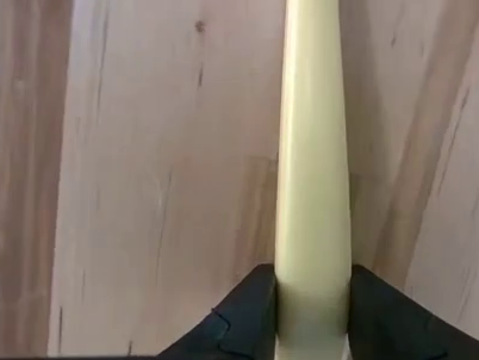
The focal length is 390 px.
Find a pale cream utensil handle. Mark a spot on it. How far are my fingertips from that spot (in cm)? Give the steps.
Where the fingertips would meet: pixel (317, 286), depth ≈ 11.0 cm
Pale cream utensil handle: pixel (311, 204), depth ≈ 8.8 cm
Forward = object depth − fingertip depth = 8.8 − 11.0 = -2.2 cm
Right of the fingertips ≈ -0.3 cm
Down from the fingertips ≈ -2.2 cm
Total distance = √(forward² + right² + down²) = √((-2.2)² + (-0.3)² + (-2.2)²) = 3.1 cm
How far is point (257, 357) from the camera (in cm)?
6.7
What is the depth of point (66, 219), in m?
0.100
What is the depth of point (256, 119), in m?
0.096
